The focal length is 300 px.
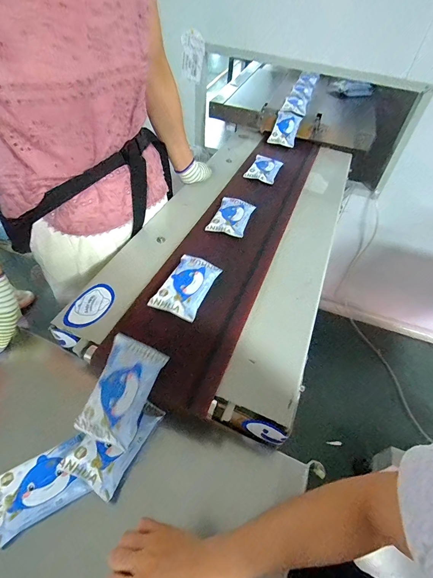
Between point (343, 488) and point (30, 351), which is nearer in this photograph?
point (343, 488)

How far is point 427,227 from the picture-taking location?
4.467 ft

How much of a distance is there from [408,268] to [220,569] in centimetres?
143.4

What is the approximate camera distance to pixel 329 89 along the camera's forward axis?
1225 mm

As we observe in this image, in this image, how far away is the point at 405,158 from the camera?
1.147 m

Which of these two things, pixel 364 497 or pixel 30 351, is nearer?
pixel 364 497

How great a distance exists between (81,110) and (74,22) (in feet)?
0.333

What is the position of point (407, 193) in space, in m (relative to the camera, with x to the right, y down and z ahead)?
(0.821, -0.408, 1.274)

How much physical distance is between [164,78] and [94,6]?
0.783 feet

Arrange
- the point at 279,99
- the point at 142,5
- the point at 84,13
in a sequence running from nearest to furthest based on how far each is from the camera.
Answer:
the point at 84,13, the point at 142,5, the point at 279,99

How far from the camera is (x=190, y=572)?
0.348 metres

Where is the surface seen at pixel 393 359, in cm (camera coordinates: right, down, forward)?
(90.4, 35.8, 150.8)

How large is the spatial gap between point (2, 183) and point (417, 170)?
133.3cm

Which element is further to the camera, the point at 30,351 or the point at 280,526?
the point at 30,351

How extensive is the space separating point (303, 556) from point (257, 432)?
0.155 meters

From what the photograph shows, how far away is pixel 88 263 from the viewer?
0.627m

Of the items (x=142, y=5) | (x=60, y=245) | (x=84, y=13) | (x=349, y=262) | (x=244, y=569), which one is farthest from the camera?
(x=349, y=262)

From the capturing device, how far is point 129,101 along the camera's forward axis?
495 mm

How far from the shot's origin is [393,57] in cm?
84.3

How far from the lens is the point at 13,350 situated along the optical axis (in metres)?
0.575

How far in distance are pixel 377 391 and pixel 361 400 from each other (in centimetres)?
10.1

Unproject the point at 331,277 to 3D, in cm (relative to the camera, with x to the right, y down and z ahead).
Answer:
(59.9, -6.0, 154.1)

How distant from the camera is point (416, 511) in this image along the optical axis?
0.223 metres
